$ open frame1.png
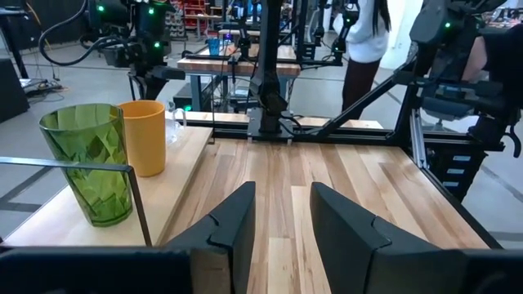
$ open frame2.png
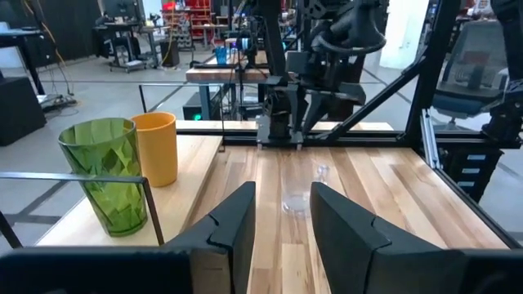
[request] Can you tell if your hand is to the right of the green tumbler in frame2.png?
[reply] yep
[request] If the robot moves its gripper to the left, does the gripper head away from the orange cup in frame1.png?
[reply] nope
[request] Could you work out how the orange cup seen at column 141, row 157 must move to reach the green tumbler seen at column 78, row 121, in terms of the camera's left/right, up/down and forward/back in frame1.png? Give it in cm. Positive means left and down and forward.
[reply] +4.1, -5.3, -9.7
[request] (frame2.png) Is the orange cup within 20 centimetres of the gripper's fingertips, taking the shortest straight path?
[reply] nope
